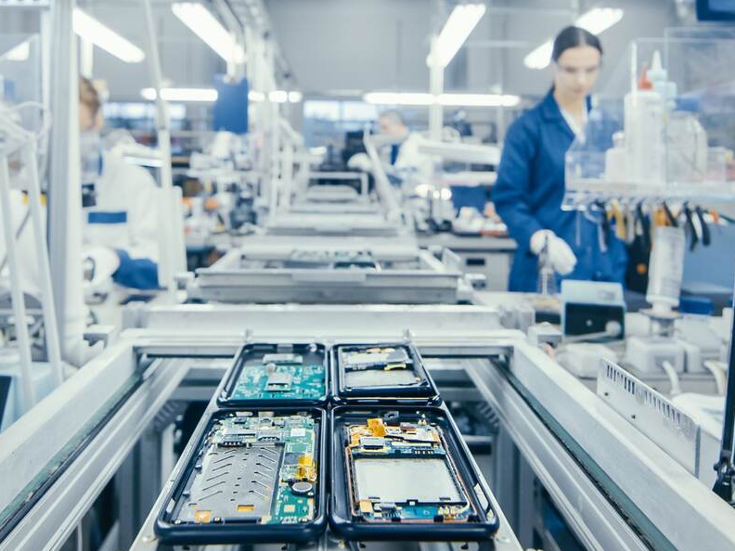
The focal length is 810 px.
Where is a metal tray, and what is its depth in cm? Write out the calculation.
Position in the image: (328, 278)
Edge pixels: (198, 275), (460, 274)
Size in the image = √((460 − 198)² + (275 − 274)²) = 262 px
Actual size ≈ 50.9 cm
Depth = focal length × actual size ÷ size in the image = 810 × 50.9 ÷ 262 = 157.4 cm
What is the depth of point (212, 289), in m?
1.574
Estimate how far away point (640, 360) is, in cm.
130.8
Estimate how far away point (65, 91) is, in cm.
128.2
